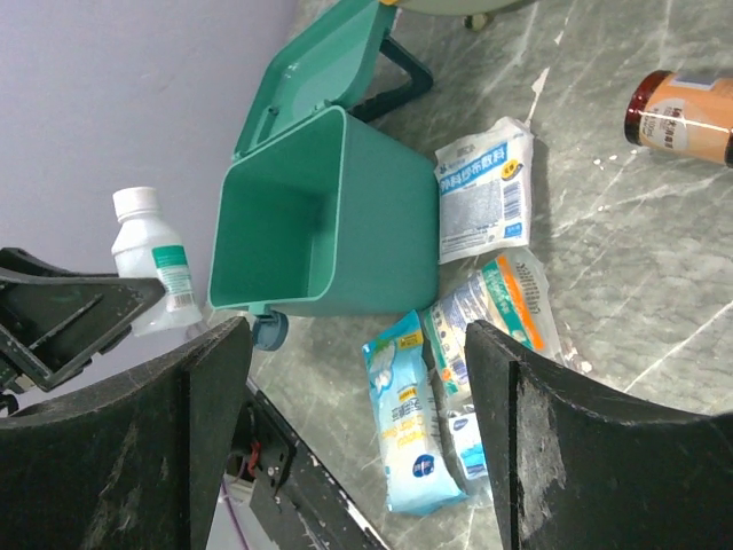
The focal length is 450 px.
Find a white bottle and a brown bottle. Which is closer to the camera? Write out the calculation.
White bottle: pixel (146, 249), depth ≈ 29.3 cm
Brown bottle: pixel (678, 114), depth ≈ 24.9 cm
Compare the depths: 24.9 < 29.3
Closer: brown bottle
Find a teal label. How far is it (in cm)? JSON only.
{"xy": [493, 275], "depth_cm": 34.5}
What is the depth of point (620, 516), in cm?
6.1
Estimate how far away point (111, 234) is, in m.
0.681
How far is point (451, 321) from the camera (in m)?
0.362
